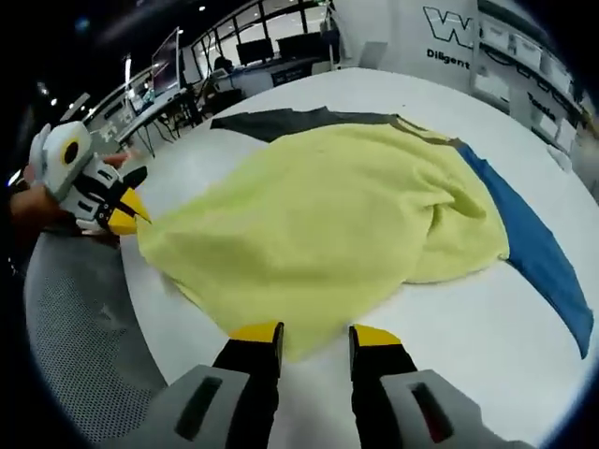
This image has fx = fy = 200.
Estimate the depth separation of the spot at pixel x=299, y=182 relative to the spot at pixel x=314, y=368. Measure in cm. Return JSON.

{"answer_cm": 9.6}

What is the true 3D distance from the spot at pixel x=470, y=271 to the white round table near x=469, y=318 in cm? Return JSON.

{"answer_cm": 4.1}

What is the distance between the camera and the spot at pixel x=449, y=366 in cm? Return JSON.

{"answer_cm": 9.2}

